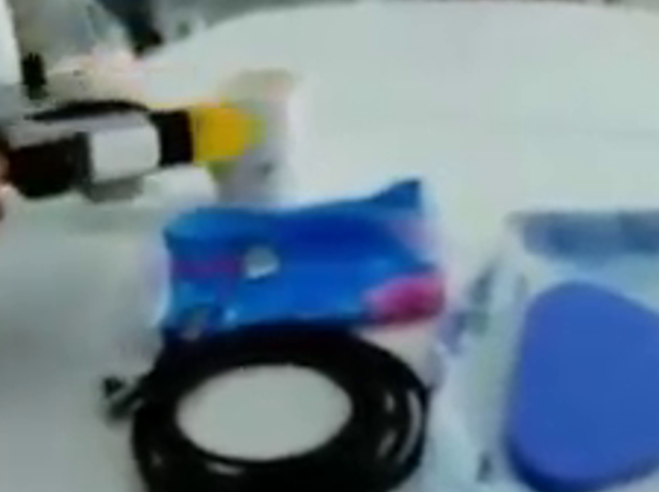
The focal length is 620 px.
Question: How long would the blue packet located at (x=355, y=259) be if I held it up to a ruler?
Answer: Approximately 5 in.

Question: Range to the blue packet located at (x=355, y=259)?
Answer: Approximately 12 in.

